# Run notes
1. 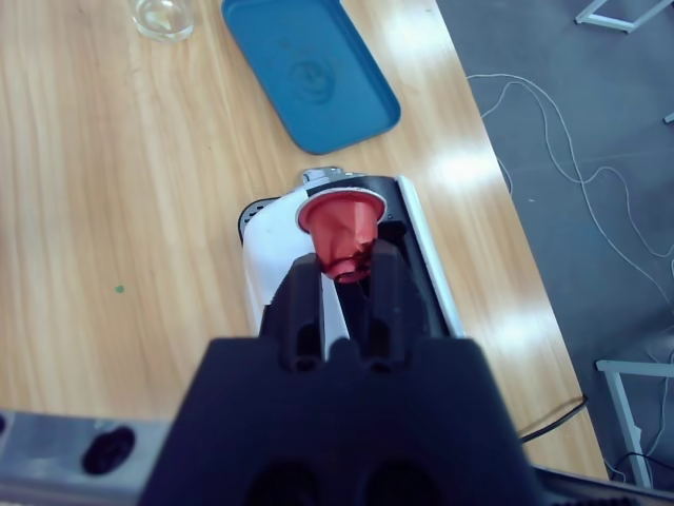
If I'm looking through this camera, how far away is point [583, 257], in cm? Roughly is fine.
It's about 163 centimeters away.
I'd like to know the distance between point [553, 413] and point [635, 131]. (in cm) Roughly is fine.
They're about 264 centimeters apart.
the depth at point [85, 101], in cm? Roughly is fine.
Approximately 32 centimeters.
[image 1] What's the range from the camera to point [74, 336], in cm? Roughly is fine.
Approximately 27 centimeters.
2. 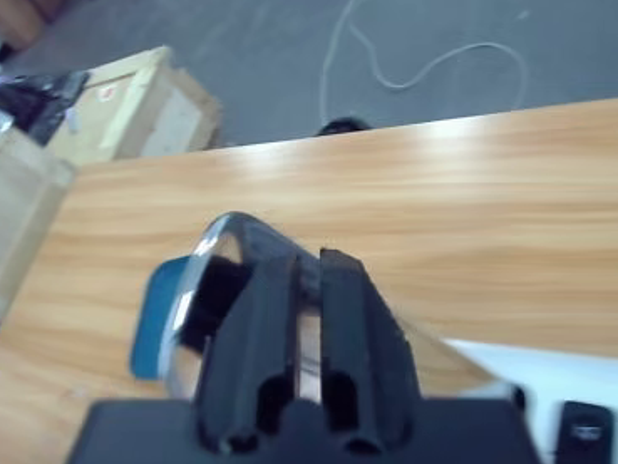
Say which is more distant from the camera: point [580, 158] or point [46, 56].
Looks like point [46, 56].
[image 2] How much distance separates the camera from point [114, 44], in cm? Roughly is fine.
I'd estimate 332 centimeters.
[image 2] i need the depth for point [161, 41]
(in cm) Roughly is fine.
298 centimeters or so.
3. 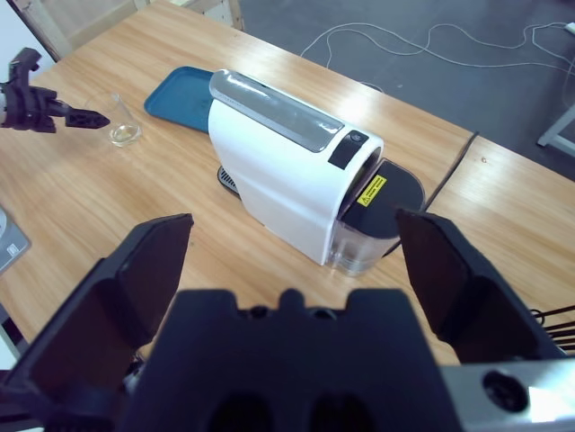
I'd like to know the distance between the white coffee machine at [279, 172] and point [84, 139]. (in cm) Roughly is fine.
I'd say 55 centimeters.
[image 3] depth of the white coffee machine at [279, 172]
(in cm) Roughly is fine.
30 centimeters, roughly.
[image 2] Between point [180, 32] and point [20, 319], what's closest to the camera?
It looks like point [20, 319] is nearer.
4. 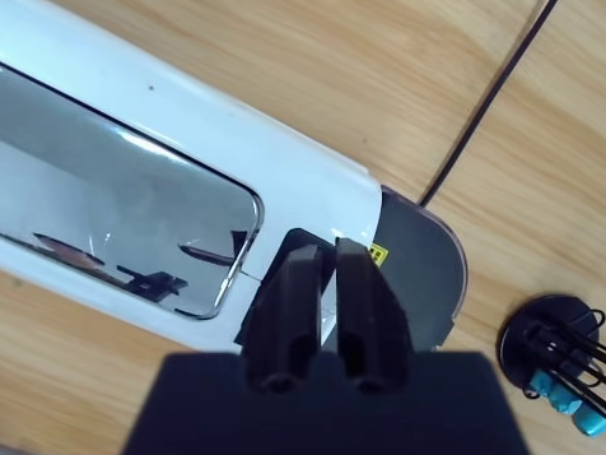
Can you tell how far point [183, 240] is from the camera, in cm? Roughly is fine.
Depth: 12 centimeters.
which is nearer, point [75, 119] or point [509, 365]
Point [75, 119] is closer to the camera.
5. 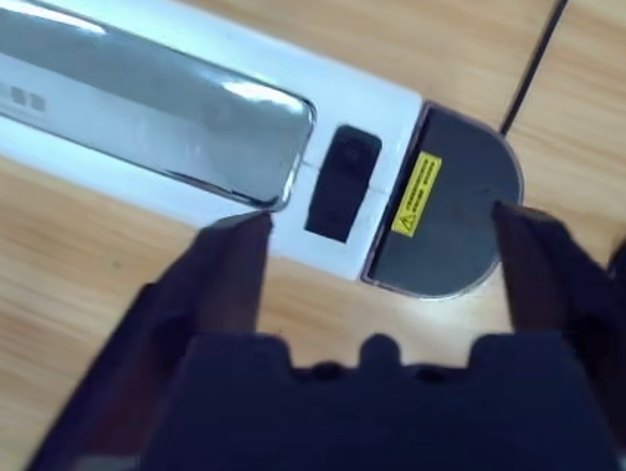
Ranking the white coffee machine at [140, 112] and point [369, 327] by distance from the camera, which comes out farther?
That would be point [369, 327].
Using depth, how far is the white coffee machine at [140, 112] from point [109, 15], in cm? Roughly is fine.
That's roughly 4 centimeters.
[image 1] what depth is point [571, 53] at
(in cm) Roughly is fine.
Roughly 202 centimeters.
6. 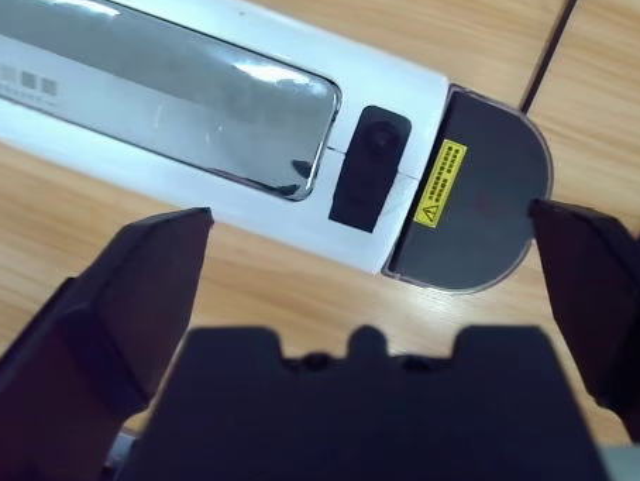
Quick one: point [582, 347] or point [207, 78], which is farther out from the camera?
Point [207, 78] is further.
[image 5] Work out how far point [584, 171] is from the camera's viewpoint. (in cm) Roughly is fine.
Depth: 37 centimeters.
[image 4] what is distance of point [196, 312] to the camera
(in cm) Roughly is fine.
About 13 centimeters from the camera.
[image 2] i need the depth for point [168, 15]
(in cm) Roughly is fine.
309 centimeters.
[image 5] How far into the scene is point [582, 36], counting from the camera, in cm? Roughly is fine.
Estimated at 35 centimeters.
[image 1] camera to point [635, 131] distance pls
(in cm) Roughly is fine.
It's 208 centimeters away.
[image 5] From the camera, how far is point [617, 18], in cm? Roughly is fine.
Maybe 34 centimeters.
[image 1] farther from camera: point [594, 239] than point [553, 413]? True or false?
true
